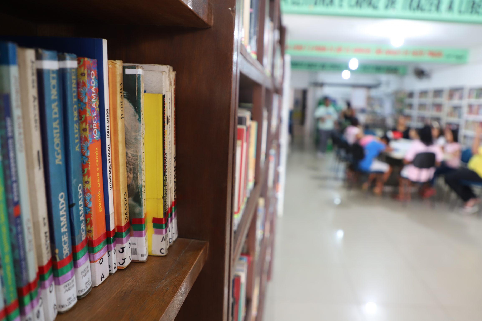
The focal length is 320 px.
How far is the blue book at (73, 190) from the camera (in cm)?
39.4
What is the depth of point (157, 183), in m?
0.53
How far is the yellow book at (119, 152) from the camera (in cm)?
48.5
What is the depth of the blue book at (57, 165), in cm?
36.5
